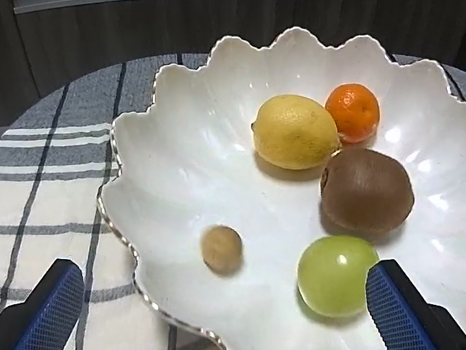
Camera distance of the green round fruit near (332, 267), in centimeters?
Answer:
roughly 20.2 centimeters
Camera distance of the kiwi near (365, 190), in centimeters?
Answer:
roughly 23.5 centimeters
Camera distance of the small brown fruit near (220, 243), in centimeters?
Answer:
roughly 23.7 centimeters
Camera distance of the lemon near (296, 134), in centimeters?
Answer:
roughly 27.3 centimeters
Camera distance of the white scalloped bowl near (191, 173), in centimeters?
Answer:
roughly 29.2 centimeters
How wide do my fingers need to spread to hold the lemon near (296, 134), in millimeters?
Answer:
roughly 60 millimeters
